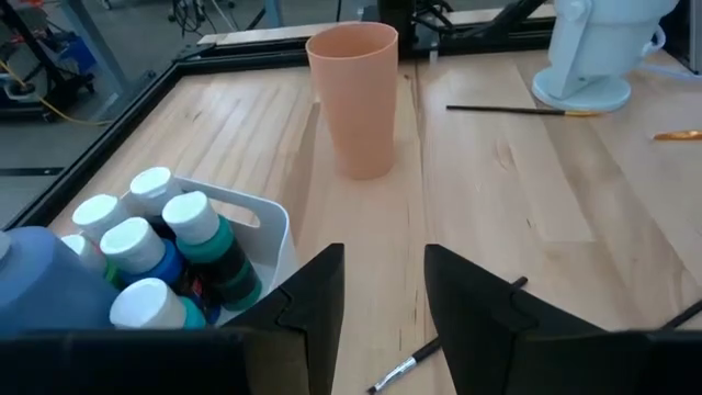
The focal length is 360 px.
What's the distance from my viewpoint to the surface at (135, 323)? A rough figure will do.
16 centimetres
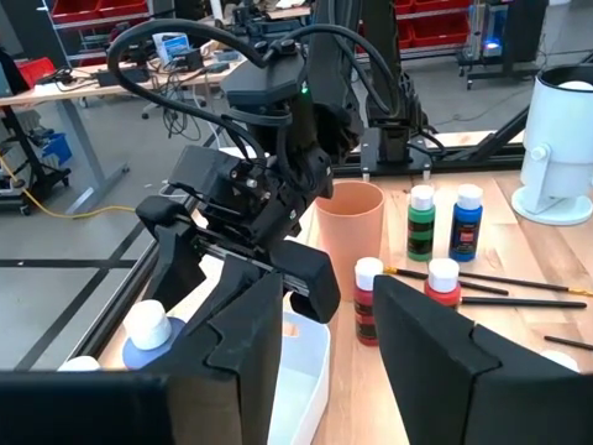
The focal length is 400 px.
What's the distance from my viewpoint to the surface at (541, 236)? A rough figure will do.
55 centimetres
